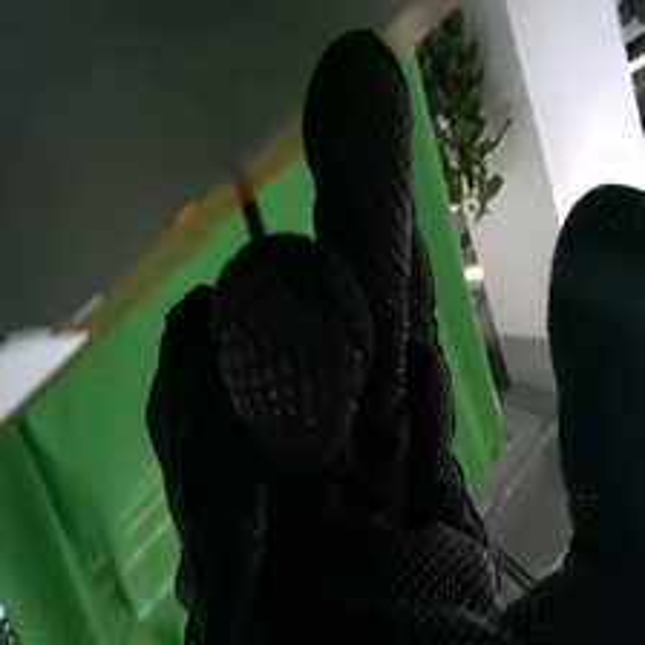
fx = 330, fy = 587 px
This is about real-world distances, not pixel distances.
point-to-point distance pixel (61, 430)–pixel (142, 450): 249mm
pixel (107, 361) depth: 1100mm
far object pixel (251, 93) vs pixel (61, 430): Pixel (61, 430)
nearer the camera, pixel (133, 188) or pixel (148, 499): Pixel (133, 188)
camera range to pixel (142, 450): 1138mm
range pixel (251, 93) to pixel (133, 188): 83mm
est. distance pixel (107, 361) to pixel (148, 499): 304mm
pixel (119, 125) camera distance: 149mm
